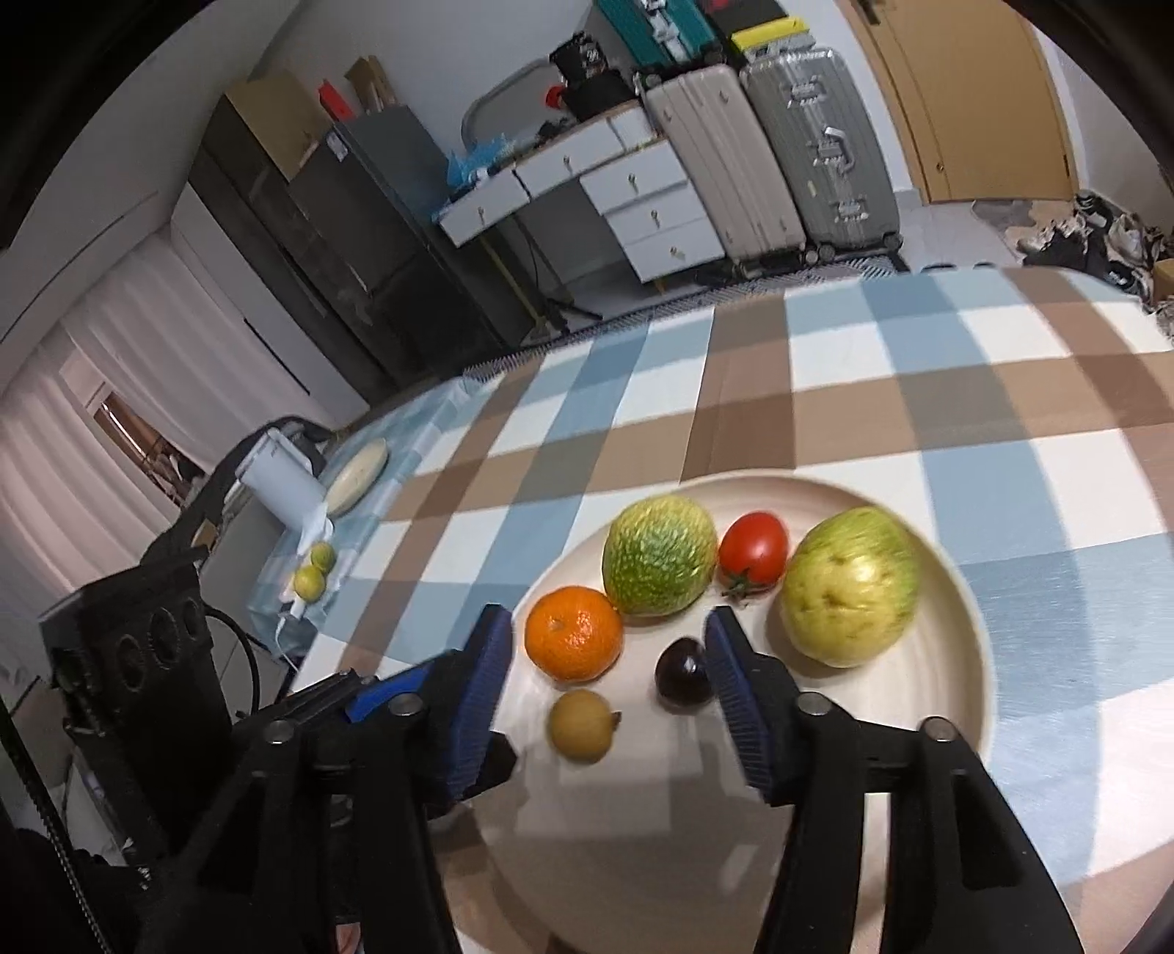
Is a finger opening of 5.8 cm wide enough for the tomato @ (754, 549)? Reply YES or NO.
YES
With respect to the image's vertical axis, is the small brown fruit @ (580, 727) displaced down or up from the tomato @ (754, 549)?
Down
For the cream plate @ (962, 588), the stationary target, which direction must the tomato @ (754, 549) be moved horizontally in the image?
Right
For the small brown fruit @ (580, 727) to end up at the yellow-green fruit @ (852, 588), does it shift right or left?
Right
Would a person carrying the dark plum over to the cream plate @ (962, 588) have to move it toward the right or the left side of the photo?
Right
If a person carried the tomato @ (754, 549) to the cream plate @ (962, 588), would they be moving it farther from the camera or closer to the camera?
Closer
